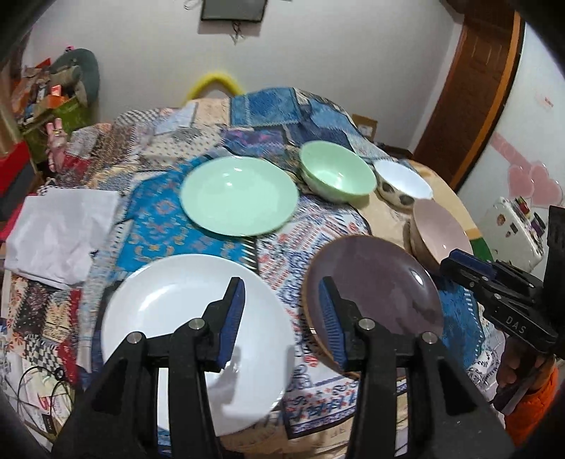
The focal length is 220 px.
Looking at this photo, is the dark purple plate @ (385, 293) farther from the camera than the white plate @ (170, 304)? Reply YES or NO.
YES
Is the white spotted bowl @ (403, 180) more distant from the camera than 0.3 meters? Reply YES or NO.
YES
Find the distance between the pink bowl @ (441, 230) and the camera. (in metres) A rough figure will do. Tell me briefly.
Around 0.33 meters.
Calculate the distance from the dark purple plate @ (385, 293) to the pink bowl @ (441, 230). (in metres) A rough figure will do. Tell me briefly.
Straight line: 0.20 meters.
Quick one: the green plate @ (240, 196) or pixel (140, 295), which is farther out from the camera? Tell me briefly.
The green plate @ (240, 196) lies farther out.
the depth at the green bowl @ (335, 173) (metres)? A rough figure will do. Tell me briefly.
The green bowl @ (335, 173) sits about 0.42 meters away.
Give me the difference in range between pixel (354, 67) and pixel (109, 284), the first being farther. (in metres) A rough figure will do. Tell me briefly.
Around 1.13 meters, I think.
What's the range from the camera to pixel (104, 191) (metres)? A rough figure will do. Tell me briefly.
Roughly 0.42 meters.
